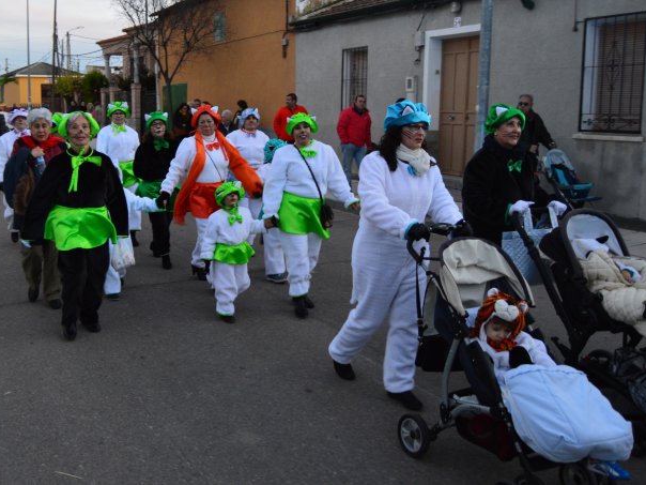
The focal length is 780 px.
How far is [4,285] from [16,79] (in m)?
70.5

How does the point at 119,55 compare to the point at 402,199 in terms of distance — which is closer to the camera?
the point at 402,199

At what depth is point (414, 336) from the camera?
15.6 feet

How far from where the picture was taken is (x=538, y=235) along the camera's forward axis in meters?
5.04

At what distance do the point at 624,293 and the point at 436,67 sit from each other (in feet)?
38.7

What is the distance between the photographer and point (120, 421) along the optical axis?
4610 mm

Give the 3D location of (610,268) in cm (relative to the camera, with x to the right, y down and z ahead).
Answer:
(162, 15, 441)

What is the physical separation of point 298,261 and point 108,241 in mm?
1640

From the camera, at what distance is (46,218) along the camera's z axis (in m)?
6.22

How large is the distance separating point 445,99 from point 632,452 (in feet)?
39.1

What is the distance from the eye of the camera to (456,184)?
48.1 ft

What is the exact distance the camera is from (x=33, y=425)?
14.9 ft

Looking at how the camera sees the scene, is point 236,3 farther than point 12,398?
Yes

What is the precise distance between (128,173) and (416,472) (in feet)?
23.1

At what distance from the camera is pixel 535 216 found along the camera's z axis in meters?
5.94

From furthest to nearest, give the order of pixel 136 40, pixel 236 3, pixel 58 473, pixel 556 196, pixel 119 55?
pixel 119 55, pixel 136 40, pixel 236 3, pixel 556 196, pixel 58 473

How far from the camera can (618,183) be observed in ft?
38.0

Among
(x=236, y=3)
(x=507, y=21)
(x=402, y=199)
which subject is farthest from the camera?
(x=236, y=3)

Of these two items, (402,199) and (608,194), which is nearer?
(402,199)

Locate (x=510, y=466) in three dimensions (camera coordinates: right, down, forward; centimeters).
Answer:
(99, 117, 409)

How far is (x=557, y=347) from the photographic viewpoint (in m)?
4.95

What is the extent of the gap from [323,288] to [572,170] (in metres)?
5.42

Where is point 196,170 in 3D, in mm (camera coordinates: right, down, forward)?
(-1289, -729, 7890)
